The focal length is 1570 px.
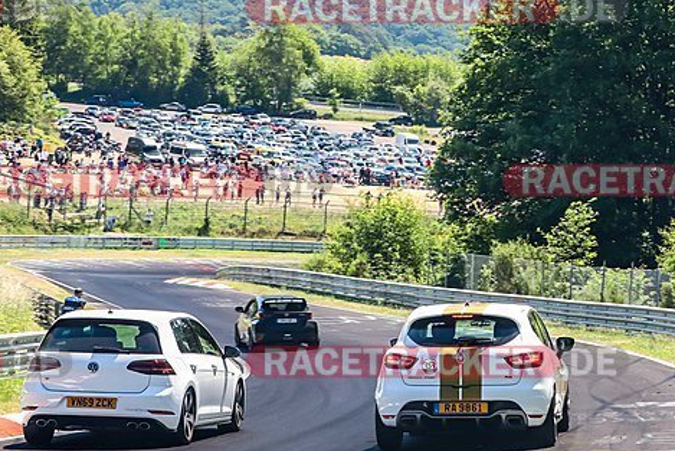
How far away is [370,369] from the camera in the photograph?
31312 millimetres

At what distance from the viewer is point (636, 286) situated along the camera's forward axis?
4561cm

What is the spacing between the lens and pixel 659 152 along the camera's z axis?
59.9 meters

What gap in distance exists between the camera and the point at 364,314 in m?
52.1

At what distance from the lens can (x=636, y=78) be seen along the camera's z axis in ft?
197

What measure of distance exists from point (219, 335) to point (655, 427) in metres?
22.9

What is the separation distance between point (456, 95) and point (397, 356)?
48.1 m

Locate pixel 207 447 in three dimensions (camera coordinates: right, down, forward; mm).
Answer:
(-1451, 2489, 17707)

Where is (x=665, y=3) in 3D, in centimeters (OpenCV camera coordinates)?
(1221, -826, 5768)

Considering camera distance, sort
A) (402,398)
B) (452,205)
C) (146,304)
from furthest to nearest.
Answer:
(452,205) > (146,304) > (402,398)

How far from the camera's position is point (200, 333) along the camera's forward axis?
19.2 metres

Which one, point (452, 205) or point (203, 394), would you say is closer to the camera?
point (203, 394)

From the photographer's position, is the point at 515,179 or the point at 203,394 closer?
the point at 203,394

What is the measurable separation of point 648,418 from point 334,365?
12666mm

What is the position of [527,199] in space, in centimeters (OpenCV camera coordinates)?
(752, -103, 6172)

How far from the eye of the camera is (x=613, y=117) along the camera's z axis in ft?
195

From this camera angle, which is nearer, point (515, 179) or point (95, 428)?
point (95, 428)

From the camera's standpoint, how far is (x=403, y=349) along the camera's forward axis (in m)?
17.2

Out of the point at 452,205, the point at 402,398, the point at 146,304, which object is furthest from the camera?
the point at 452,205

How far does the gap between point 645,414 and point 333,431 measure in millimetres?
4597

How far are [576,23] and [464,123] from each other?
286 inches

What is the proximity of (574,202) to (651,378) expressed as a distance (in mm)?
31118

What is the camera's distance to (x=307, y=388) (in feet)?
87.3
